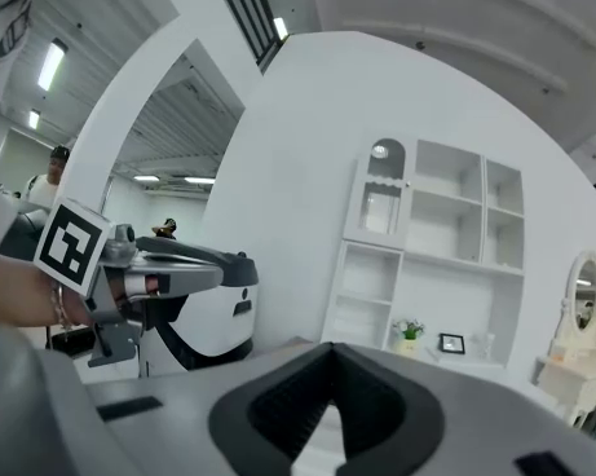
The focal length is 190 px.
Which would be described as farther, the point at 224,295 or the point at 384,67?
the point at 384,67

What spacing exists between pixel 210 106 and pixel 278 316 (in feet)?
7.67

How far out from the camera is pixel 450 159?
896 millimetres

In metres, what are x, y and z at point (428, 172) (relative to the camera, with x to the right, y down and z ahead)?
(0.835, -0.442, 1.061)

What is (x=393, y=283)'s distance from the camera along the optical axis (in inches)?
32.35

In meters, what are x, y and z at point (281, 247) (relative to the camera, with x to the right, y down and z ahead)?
(-0.109, 0.062, 1.260)

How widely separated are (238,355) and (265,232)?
29.86 inches

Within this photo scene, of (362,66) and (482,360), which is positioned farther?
(362,66)

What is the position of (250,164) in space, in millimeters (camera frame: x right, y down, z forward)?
(-376, -558, 1471)

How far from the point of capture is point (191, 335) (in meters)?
0.65

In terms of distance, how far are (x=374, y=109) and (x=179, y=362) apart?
1.87m

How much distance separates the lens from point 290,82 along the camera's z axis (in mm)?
1559

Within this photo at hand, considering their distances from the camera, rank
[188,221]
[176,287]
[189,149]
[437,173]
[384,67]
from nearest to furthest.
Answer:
[176,287], [437,173], [384,67], [189,149], [188,221]

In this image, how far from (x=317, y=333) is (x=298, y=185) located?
0.95 metres

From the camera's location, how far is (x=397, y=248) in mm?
800

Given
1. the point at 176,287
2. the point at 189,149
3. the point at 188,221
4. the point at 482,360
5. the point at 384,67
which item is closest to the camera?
the point at 176,287

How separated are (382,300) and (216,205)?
1343mm

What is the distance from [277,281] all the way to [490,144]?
1.86 metres

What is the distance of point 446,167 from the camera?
3.187ft

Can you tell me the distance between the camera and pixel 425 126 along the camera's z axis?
112.3 cm

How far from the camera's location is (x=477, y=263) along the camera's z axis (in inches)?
26.81

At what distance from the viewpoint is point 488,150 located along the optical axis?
953mm
